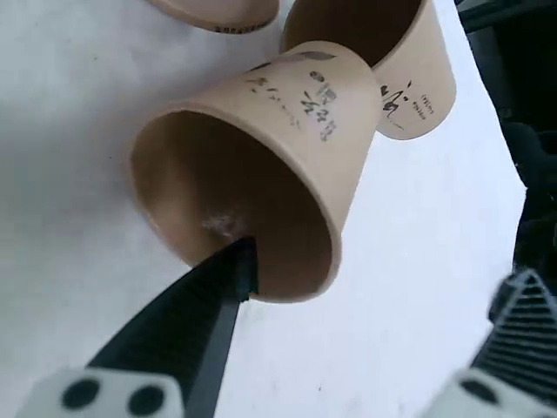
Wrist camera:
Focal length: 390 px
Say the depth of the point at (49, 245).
Somewhere near 12.8 centimetres.
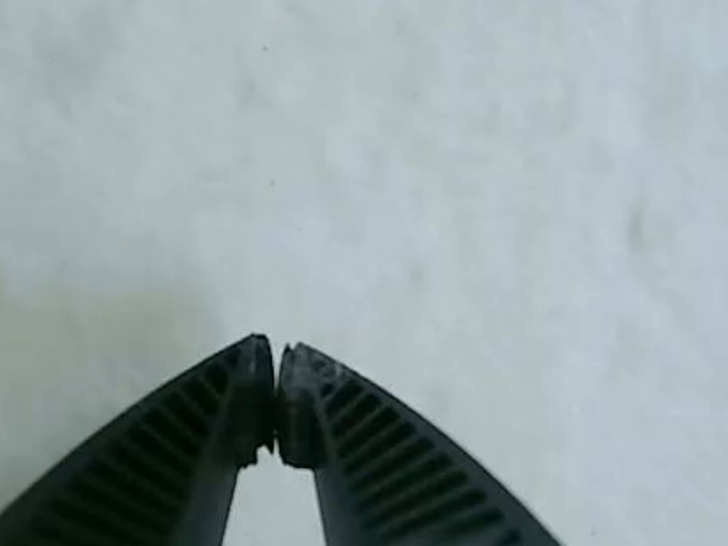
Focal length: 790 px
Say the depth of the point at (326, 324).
Somewhere near 16.7 centimetres.
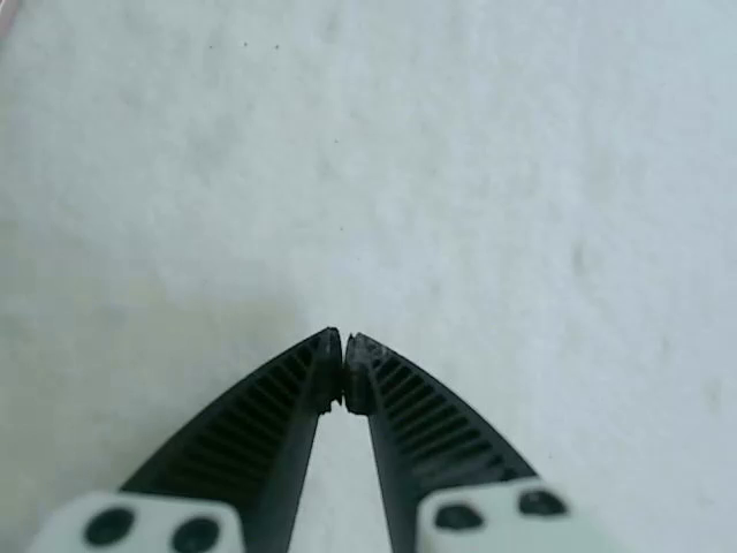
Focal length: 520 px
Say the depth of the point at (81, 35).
Somewhere near 15.9 centimetres.
